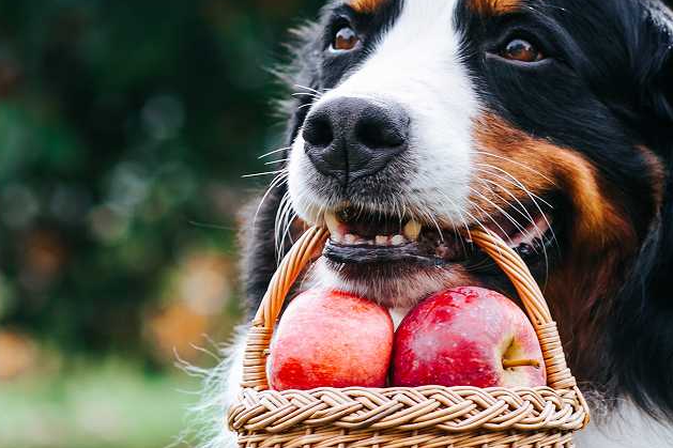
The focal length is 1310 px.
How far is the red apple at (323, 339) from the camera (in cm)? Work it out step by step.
Edge pixels: (270, 340), (394, 340)
Actual size ≈ 19.4 cm
Apparent size = 394 - 270 = 124 px
Distance = focal length · actual size / apparent size = 1310 · 19.4 / 124 = 205.0 cm
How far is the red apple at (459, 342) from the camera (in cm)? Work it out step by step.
Edge pixels: (394, 341), (539, 341)
Actual size ≈ 22.8 cm
Apparent size = 539 - 394 = 145 px
Distance = focal length · actual size / apparent size = 1310 · 22.8 / 145 = 206.0 cm
